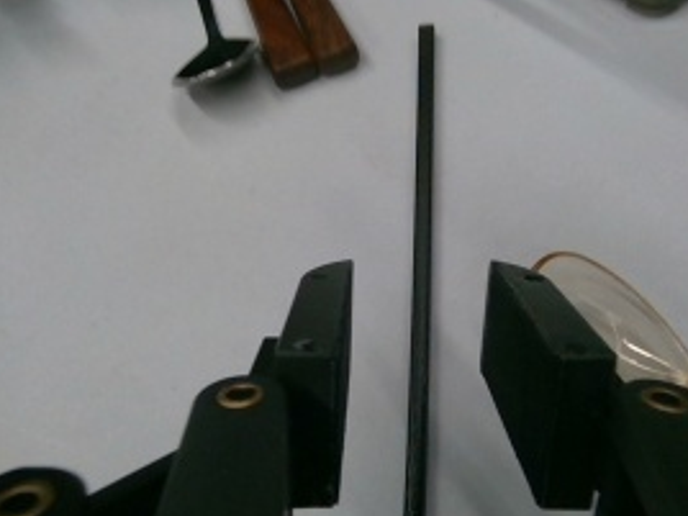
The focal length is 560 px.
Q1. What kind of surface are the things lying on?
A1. A plain, whitish flat surface

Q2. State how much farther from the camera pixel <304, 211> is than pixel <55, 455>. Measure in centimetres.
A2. 2.9 centimetres

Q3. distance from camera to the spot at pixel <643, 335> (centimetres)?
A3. 13.6 centimetres

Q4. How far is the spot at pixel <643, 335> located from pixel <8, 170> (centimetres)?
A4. 22.4 centimetres

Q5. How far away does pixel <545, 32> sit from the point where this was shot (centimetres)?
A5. 20.3 centimetres

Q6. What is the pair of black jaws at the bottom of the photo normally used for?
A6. They are used for gripping and picking up objects.

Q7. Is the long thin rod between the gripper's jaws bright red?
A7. No, the long thin rod is black.

